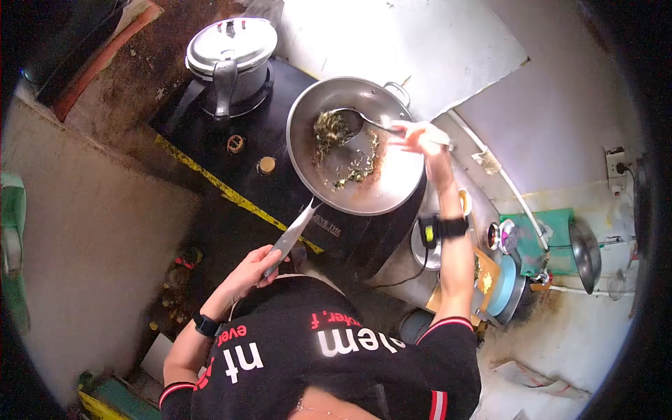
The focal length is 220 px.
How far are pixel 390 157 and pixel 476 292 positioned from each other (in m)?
0.63

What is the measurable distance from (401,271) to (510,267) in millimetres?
827

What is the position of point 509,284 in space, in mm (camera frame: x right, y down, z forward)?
(1038, 419, 789)

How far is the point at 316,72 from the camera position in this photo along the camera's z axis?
0.63 meters

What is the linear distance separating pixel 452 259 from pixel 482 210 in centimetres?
56.9

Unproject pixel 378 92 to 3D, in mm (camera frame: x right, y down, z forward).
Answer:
(153, -314, 508)

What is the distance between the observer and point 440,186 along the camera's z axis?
335 mm

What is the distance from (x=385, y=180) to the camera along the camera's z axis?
55.0cm

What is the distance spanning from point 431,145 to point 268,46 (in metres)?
0.42

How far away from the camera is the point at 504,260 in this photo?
0.82m

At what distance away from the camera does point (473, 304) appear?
0.63m

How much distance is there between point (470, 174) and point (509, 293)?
2.505ft

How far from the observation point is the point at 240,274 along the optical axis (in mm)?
343

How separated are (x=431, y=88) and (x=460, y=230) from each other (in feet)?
1.28

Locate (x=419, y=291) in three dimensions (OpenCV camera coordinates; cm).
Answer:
(30.7, 26.5, 59.7)

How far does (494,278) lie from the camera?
0.65 m

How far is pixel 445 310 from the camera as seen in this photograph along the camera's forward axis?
0.908ft

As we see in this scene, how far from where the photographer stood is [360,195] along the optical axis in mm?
540
